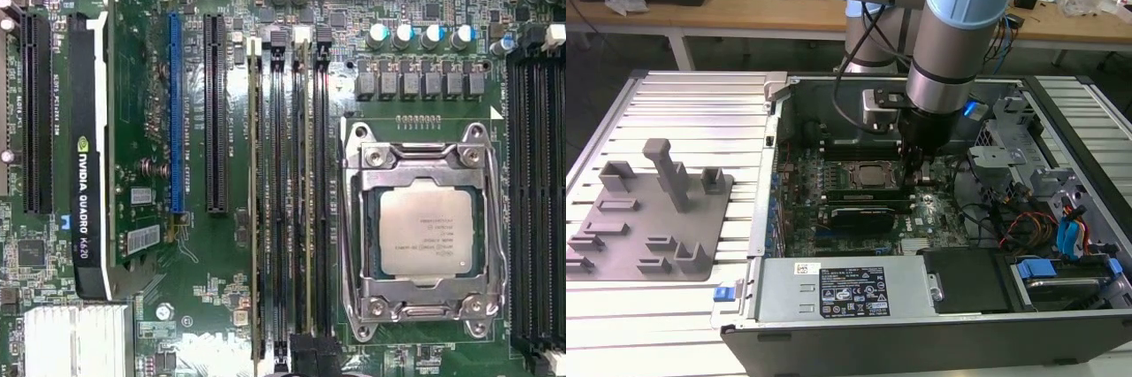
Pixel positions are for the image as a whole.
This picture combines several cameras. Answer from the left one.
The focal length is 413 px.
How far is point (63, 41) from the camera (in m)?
0.19
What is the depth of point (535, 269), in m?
0.20
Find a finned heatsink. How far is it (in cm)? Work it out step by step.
Position in the image: (74, 354)
Endpoints: (25, 355), (126, 355)
Size in the image = 126 - 25 = 101 px
Physical size ~ 4.3 cm
Distance = focal length * physical size / size in the image = 413 * 4.3 / 101 = 17.6 cm
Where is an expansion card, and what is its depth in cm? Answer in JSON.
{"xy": [86, 149], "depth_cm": 12.2}
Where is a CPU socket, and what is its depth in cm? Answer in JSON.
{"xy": [425, 233], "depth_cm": 18.8}
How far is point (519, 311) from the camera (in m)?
0.19
